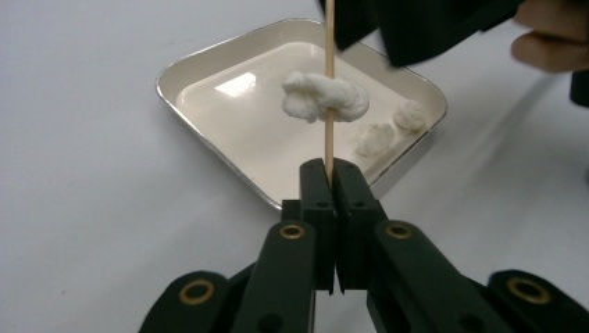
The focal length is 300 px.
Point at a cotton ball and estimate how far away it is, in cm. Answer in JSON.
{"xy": [377, 135], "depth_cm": 18.3}
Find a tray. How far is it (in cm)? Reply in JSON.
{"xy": [220, 88], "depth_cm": 21.5}
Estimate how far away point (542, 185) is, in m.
0.187
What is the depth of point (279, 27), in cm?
24.7
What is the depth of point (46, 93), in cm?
19.8
